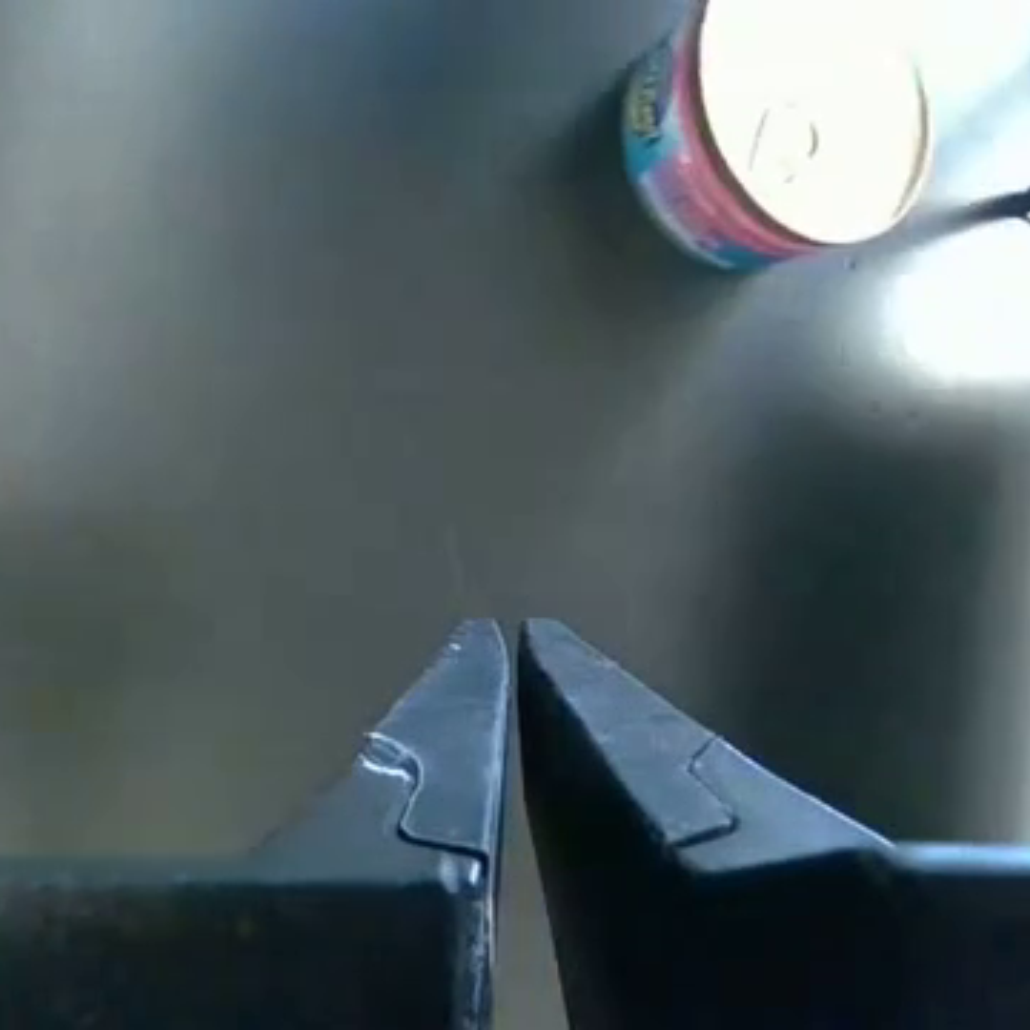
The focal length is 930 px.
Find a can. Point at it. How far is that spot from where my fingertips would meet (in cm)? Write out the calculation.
Where the fingertips would meet: at (531, 674), depth ~ 10.9 cm
Can: at (776, 115), depth ~ 25.5 cm
Forward = object depth - fingertip depth = 25.5 - 10.9 = 14.6 cm
Right of the fingertips ~ 8.2 cm
Down from the fingertips ~ -12.9 cm
Distance = sqrt(forward**2 + right**2 + down**2) = sqrt(14.6**2 + 8.2**2 + (-12.9)**2) = 21.1 cm
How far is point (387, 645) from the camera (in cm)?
24.6
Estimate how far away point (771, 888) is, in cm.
4.9
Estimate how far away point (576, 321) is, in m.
0.275
